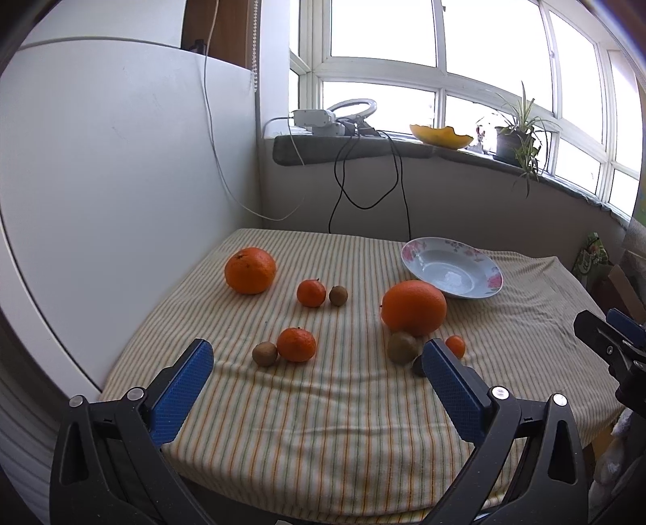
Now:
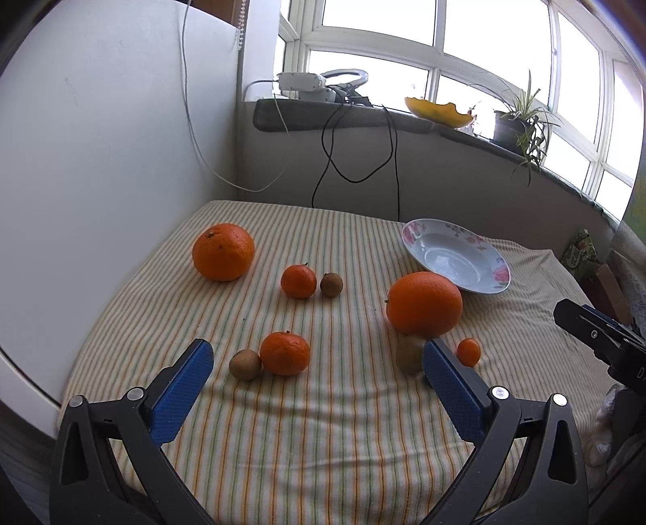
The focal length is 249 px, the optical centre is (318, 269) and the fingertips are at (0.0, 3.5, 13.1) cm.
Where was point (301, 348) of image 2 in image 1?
[308, 339]
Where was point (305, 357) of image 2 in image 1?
[311, 346]
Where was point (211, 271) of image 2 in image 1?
[240, 285]
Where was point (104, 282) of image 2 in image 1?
[149, 293]
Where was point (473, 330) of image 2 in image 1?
[463, 331]
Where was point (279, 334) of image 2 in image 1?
[291, 329]
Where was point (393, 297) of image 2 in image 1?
[385, 302]
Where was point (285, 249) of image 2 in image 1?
[302, 268]
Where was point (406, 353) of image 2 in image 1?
[393, 345]
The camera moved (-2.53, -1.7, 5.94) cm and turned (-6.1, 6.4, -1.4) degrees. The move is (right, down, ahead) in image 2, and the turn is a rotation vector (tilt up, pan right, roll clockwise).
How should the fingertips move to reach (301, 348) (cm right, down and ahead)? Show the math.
In image 1: (308, 339)
Lens distortion: small
Corrected for the turn = (308, 339) rotated by (6.1, -6.4, 1.4) degrees = (279, 311)
Parallax in y = 311 - 348 = -37 px
Pixels from centre = 311 - 269 = 42 px
Depth = (focal length * move down - pixels from centre * move ahead) / parallax = (249 * (-1.7) - 42 * 5.94) / (-37) = (-423.3 - 249.48) / (-37) = -672.78 / (-37) = 18.2 cm
Right of the camera ~ -1.3 cm
Down from the camera ~ 6.1 cm
From the fingertips = (right, down, depth) - fingertips = (-1.3, 6.1, 18.2) - (0.0, 3.5, 13.1) = (-1.3, 2.6, 5.1) cm
Between the fingers? no
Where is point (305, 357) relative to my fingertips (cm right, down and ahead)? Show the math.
In image 1: (311, 346)
Lens distortion: small
Corrected for the turn = (311, 346) rotated by (6.1, -6.4, 1.4) degrees = (282, 318)
Parallax in y = 318 - 357 = -39 px
Pixels from centre = 318 - 269 = 49 px
Depth = (focal length * move down - pixels from centre * move ahead) / parallax = (249 * (-1.7) - 49 * 5.94) / (-39) = (-423.3 - 291.06) / (-39) = -714.36 / (-39) = 18.3 cm
Right of the camera ~ -0.9 cm
Down from the camera ~ 6.8 cm
From the fingertips = (right, down, depth) - fingertips = (-0.9, 6.8, 18.3) - (0.0, 3.5, 13.1) = (-0.9, 3.3, 5.2) cm
Between the fingers? no
